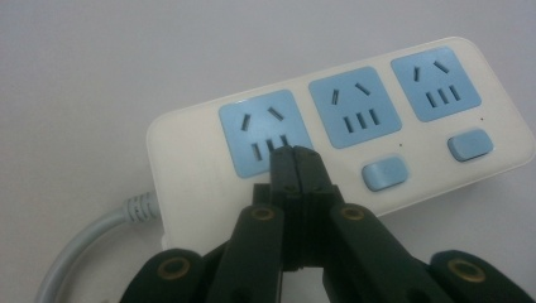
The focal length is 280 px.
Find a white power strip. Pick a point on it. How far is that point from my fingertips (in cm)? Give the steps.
Where the fingertips would meet: pixel (289, 167), depth: about 11.2 cm
White power strip: pixel (354, 126), depth: about 12.1 cm
Forward = object depth - fingertip depth = 12.1 - 11.2 = 0.9 cm
Right of the fingertips: about 3.0 cm
Down from the fingertips: about -1.7 cm
Distance = sqrt(forward^2 + right^2 + down^2) = sqrt(0.9^2 + 3.0^2 + (-1.7)^2) = 3.6 cm
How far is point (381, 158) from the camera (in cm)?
11.7
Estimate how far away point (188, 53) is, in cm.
16.5
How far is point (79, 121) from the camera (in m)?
0.149
